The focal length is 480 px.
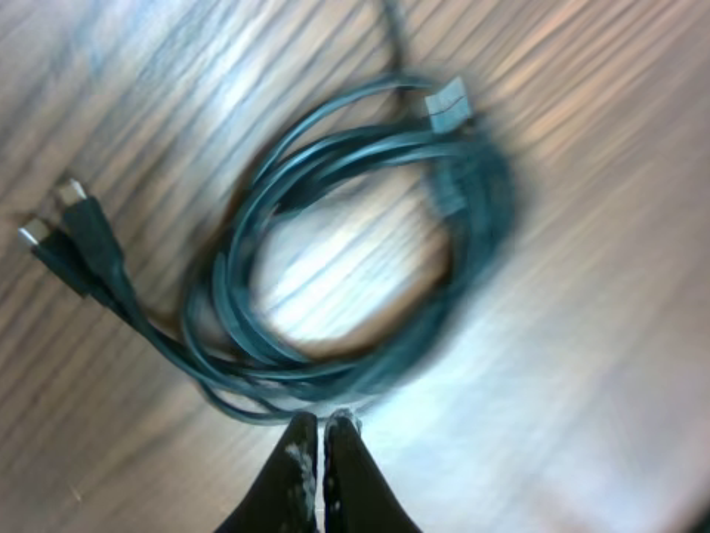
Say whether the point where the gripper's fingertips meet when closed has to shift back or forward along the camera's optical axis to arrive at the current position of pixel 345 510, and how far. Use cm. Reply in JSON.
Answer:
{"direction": "back", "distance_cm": 3.5}

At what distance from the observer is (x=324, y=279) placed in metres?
0.20

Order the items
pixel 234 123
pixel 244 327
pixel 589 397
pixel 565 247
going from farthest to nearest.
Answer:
pixel 589 397 > pixel 565 247 > pixel 244 327 > pixel 234 123

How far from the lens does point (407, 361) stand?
226 millimetres

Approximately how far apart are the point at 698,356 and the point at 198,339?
1.014 ft

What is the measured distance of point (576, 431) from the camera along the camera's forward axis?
290mm

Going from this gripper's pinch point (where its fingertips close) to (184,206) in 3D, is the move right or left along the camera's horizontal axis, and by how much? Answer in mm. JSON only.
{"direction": "left", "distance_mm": 55}

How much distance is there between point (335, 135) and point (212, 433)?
0.433ft

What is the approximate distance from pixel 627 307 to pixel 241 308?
21.6cm

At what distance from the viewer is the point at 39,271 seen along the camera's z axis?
0.16m

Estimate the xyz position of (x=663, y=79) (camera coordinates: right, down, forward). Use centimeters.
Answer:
(14.9, -9.0, 23.9)

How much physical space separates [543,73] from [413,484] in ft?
0.68

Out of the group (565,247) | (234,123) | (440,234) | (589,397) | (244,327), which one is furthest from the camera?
(589,397)

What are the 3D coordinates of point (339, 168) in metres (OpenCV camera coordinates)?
(-0.006, -0.038, 0.186)

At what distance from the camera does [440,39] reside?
19.0 centimetres

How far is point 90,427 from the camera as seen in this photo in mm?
179

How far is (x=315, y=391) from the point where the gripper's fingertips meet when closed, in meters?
0.12

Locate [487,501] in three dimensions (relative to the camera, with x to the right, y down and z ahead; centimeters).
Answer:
(7.5, 13.4, 27.8)

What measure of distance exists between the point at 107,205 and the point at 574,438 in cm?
28.1

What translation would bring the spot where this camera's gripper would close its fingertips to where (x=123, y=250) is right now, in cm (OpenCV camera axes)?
(-7.6, -3.9, 7.1)

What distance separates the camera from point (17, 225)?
15.1cm

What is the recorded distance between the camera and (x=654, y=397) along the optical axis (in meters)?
0.31

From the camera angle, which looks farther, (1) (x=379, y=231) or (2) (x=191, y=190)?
(1) (x=379, y=231)

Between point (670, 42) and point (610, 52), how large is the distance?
1.46 inches

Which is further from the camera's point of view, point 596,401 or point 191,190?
point 596,401

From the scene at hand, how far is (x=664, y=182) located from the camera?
25.9 centimetres

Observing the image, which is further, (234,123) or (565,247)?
(565,247)
